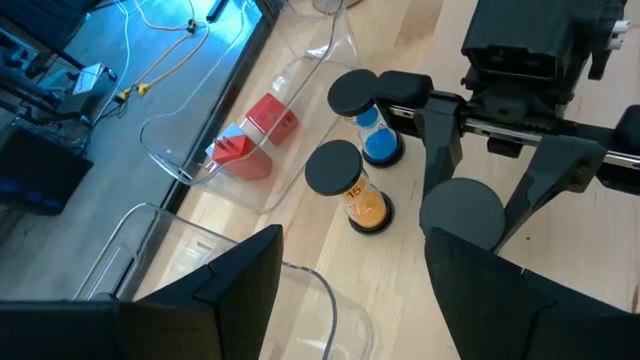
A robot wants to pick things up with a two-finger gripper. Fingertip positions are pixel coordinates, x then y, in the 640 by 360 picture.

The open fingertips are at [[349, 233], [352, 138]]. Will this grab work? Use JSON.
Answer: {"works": true}

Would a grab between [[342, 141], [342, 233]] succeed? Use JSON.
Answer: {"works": true}

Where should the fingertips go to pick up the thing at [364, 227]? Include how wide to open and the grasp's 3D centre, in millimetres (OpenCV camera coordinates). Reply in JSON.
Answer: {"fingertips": [[314, 209], [378, 157]], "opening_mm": 68, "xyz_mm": [20, 0, 271]}

